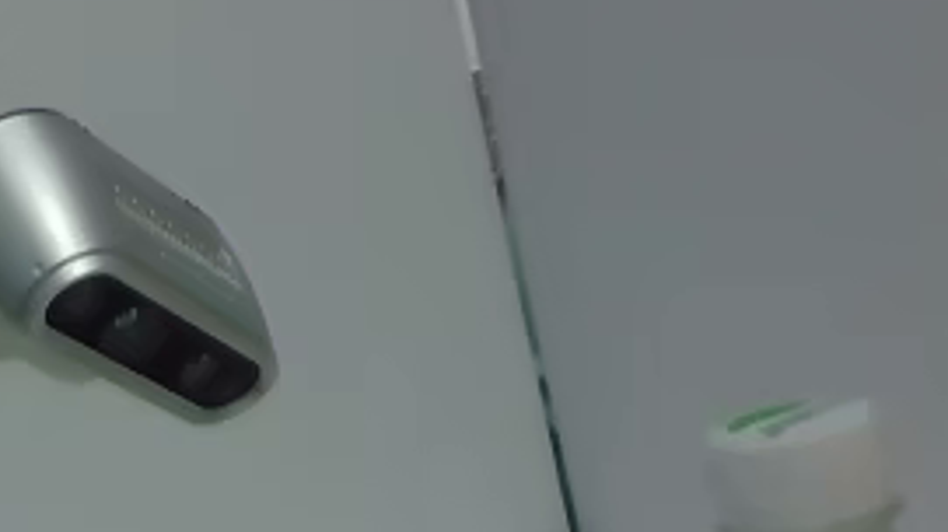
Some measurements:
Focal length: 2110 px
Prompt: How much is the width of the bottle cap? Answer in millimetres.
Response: 30 mm

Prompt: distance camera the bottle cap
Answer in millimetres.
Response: 381 mm

